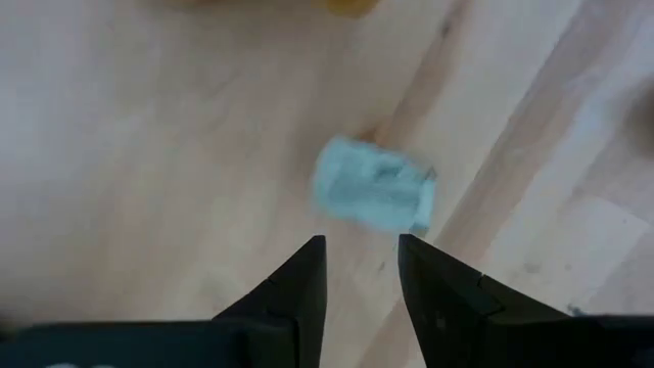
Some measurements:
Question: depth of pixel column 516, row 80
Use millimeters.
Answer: Roughly 142 mm

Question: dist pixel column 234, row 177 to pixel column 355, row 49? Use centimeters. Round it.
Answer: Roughly 8 cm

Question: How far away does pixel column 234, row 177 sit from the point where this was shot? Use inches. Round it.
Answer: Roughly 6 in

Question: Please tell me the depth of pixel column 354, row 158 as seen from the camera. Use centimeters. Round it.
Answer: Roughly 15 cm

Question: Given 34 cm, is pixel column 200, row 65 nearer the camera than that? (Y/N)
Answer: Y

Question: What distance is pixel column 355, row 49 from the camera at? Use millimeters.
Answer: Roughly 136 mm

